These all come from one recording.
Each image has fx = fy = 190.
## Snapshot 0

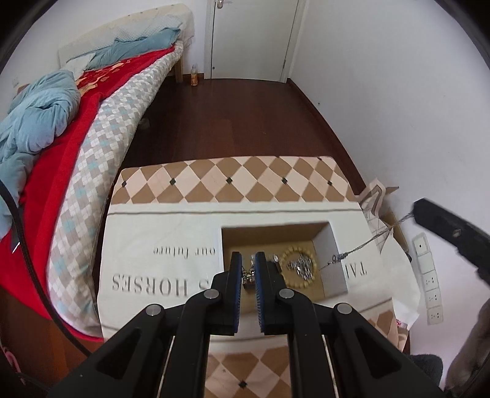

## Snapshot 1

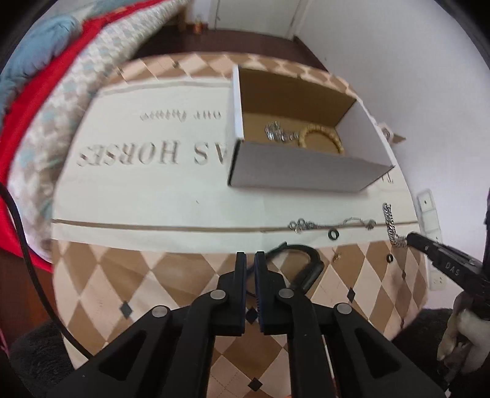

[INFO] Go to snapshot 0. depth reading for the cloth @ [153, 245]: 298mm.
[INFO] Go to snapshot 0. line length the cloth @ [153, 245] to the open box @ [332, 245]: 302mm.
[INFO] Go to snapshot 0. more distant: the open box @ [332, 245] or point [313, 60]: Point [313, 60].
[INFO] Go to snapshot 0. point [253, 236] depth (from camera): 292mm.
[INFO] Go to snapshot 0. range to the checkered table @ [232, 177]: 393mm.
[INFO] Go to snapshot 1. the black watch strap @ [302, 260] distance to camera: 179mm.
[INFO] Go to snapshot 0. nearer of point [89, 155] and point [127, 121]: Point [89, 155].
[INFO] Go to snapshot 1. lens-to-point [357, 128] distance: 212mm.
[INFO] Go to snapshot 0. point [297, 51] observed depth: 1444mm.
